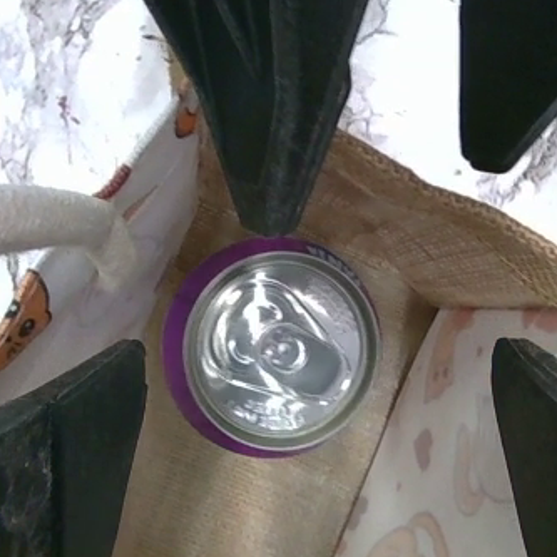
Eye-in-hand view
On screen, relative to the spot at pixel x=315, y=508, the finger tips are higher.
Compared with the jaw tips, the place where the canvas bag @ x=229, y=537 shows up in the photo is lower.
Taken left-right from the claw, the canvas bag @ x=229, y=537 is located 4cm to the left.
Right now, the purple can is 4cm from the gripper tips.
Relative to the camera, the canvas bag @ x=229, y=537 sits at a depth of 28cm.
